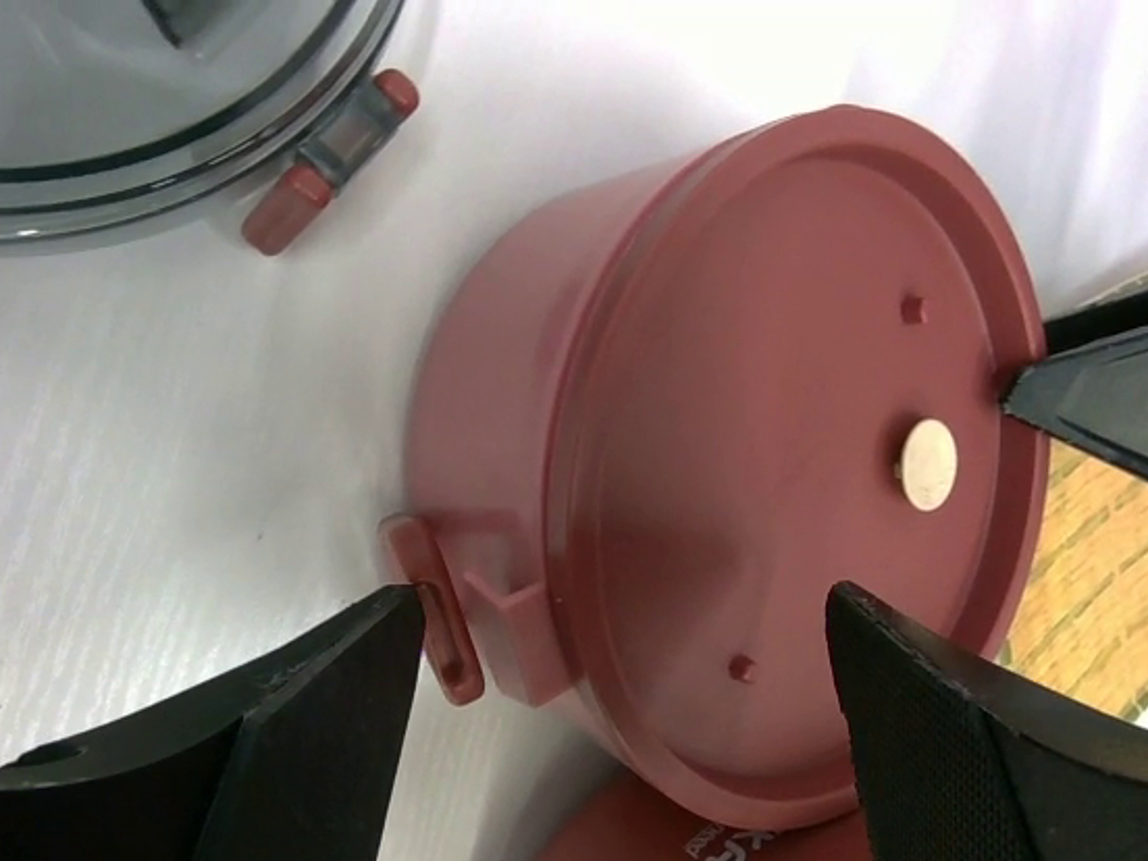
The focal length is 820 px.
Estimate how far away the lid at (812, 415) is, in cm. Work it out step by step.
Actual size ≈ 13.9 cm
Opposite edges: (707, 812), (892, 117)
Size in the image = √((892 - 707)² + (812 - 117)²) = 719 px
Distance from the camera = focal length · actual size / size in the image = 820 · 13.9 / 719 = 15.9 cm
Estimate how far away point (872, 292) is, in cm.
17.0
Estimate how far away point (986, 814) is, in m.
0.083
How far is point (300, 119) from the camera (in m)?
0.128
